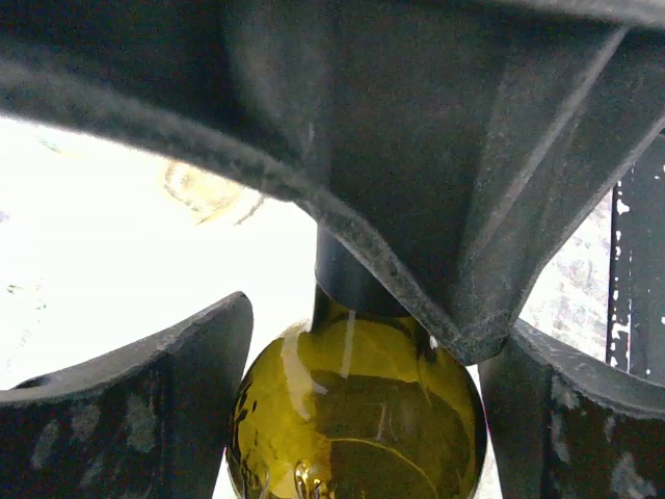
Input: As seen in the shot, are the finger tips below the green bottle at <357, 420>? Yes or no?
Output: No
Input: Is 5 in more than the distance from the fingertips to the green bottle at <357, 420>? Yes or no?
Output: Yes
